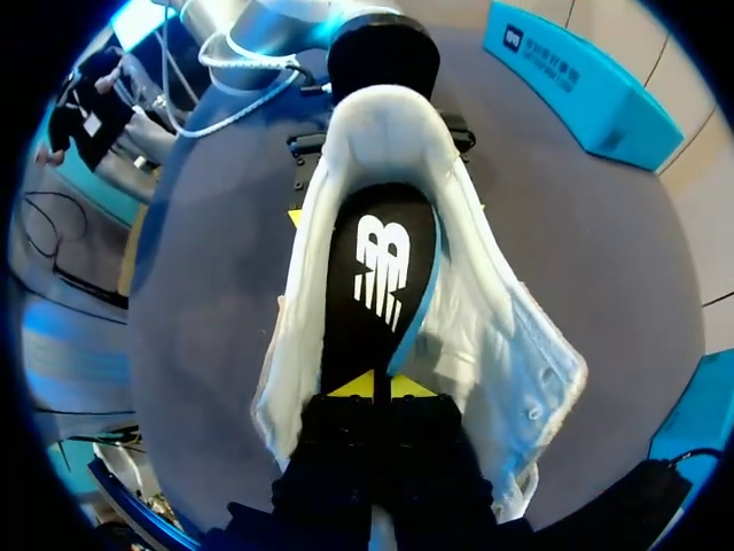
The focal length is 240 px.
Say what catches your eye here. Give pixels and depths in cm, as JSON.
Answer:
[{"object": "black insole", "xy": [379, 276], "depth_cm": 11.8}]

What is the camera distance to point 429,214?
0.383 feet

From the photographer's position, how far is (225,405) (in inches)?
5.84

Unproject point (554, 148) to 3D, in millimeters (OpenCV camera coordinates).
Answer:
(212, -165, 209)

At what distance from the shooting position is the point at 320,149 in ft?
0.46

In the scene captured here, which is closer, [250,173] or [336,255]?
[336,255]

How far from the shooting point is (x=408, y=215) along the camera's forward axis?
118mm

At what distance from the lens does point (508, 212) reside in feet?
0.61

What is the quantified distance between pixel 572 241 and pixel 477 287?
0.17 meters

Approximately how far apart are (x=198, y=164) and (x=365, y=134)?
303 millimetres

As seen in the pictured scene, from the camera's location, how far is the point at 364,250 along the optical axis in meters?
0.12

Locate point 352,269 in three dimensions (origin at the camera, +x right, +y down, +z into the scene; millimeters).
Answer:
(-15, -6, 119)

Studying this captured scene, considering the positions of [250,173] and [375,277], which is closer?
[375,277]

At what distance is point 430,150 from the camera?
8.7 centimetres

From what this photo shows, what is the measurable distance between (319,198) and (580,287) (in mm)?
219

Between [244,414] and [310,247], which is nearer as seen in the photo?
[310,247]

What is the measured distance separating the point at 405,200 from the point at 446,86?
0.27 meters

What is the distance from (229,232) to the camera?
0.19m
